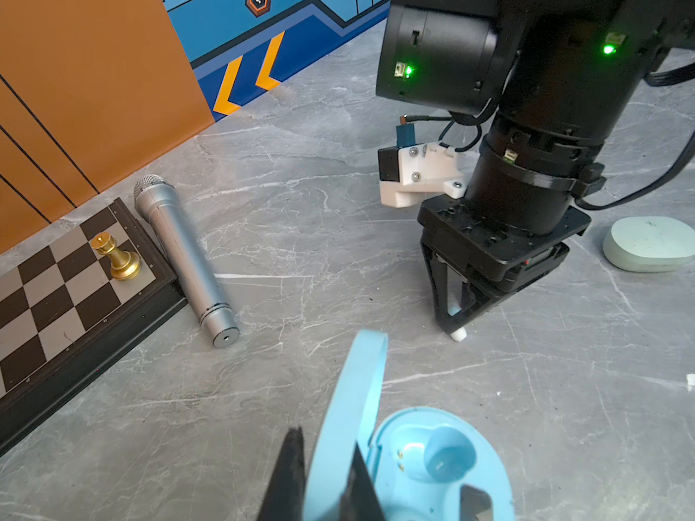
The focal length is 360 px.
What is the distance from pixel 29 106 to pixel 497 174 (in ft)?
1.695

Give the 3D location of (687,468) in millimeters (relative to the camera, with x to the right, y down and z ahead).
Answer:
(209, 120, 248)

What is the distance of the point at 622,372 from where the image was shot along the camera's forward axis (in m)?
0.282

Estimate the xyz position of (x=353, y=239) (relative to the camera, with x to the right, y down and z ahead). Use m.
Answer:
(0.004, -0.022, 0.379)

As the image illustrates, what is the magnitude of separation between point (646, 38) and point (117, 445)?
404 mm

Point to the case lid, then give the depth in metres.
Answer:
[356, 391], 0.089 metres

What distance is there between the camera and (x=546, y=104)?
0.604 feet

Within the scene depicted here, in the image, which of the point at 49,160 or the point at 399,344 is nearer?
the point at 399,344

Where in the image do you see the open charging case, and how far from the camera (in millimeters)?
[431, 485], 103 millimeters

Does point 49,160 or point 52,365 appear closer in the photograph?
point 52,365

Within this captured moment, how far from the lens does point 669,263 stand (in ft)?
1.001

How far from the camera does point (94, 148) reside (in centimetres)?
46.7

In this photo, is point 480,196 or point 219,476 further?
point 219,476

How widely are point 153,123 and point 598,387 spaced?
0.583m

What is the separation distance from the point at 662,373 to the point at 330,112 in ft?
1.433

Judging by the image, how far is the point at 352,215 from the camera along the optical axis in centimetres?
39.6

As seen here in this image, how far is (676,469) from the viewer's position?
0.248 meters

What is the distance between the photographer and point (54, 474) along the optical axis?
11.11 inches

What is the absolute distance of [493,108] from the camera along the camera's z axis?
0.201 m
